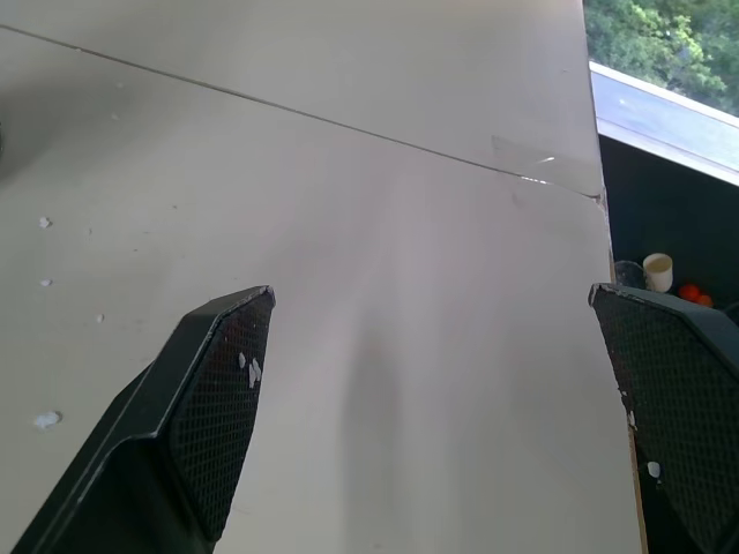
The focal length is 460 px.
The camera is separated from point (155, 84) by 9 inches.
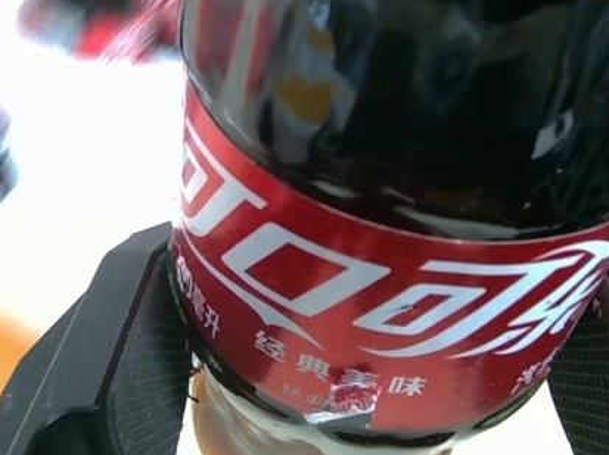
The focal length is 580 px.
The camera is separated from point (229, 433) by 3 inches.
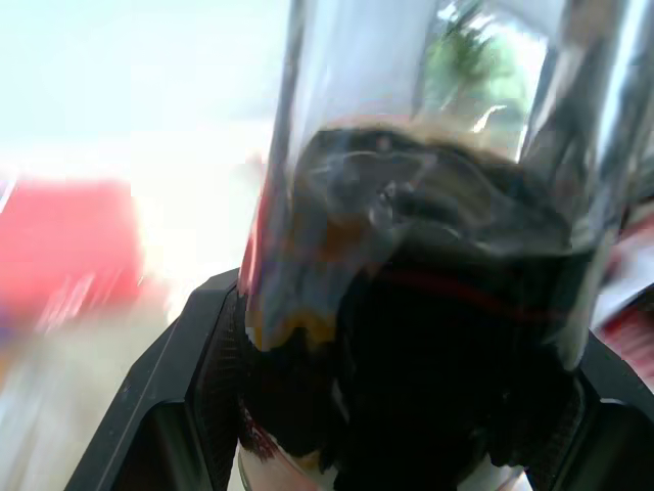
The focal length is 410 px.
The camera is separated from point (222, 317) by 3 inches.
